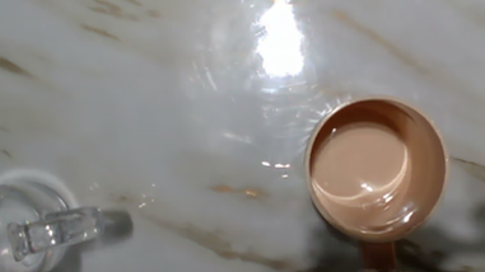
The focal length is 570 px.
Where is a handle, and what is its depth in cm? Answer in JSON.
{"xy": [69, 226], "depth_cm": 35.9}
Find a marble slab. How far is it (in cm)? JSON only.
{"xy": [125, 55], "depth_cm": 42.6}
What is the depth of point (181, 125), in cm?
42.8
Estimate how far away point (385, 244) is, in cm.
34.0
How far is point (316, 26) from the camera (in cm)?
42.4
